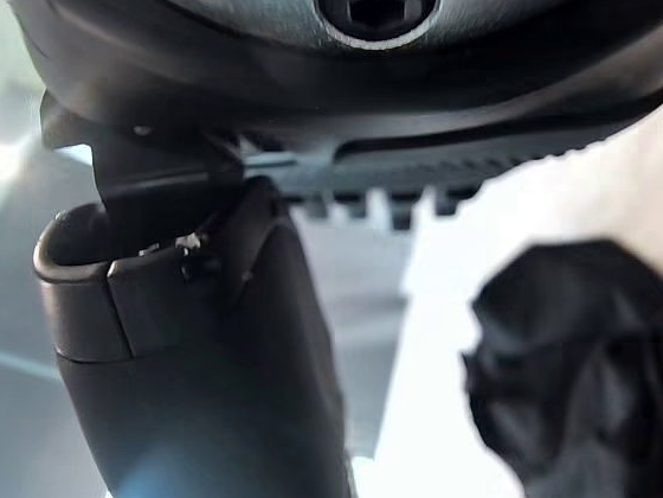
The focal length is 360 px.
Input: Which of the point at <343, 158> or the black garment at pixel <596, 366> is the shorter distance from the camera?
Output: point at <343, 158>
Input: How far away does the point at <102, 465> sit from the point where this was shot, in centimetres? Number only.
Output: 6.7
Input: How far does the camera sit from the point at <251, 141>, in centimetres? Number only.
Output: 5.9
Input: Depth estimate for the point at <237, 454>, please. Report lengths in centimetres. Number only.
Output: 6.5
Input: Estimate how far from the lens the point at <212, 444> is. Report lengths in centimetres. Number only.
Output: 6.4
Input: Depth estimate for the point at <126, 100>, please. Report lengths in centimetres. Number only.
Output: 5.2
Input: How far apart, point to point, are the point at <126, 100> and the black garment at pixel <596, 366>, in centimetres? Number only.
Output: 31.8
